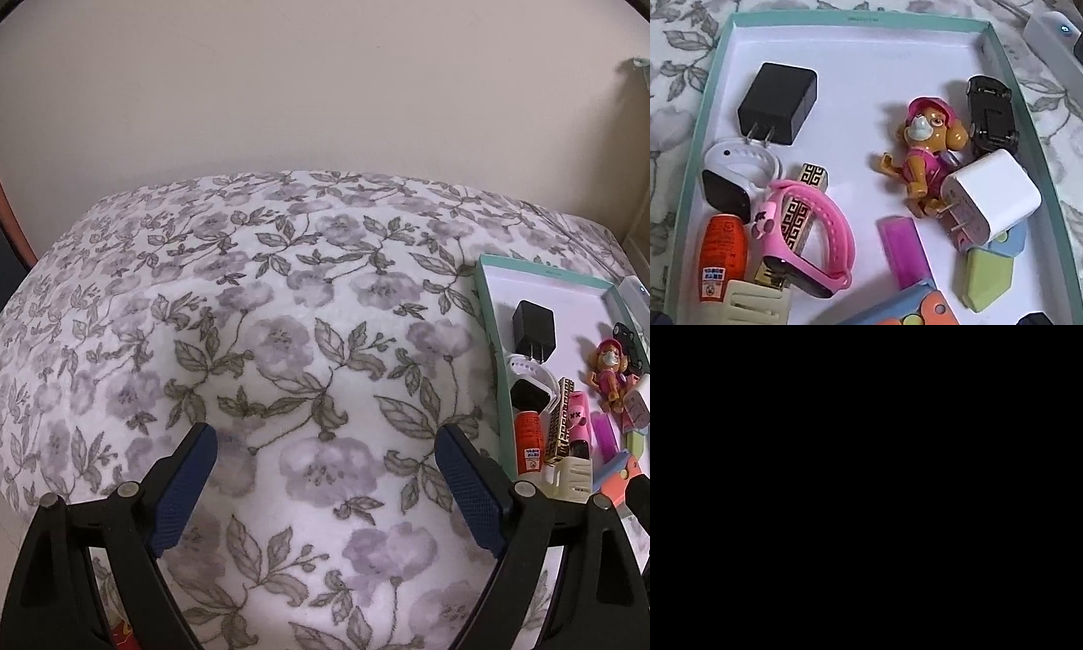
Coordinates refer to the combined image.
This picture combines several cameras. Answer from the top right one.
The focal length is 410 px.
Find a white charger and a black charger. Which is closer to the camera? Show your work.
White charger: at (992, 199), depth ≈ 20.9 cm
Black charger: at (779, 103), depth ≈ 26.2 cm
Compare the depths: 20.9 < 26.2
Closer to the camera: white charger
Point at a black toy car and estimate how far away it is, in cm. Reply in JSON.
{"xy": [992, 112], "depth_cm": 27.3}
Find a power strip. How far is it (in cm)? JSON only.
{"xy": [1071, 61], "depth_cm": 31.6}
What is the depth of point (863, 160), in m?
0.279
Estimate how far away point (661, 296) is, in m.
0.227
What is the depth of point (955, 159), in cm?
24.7
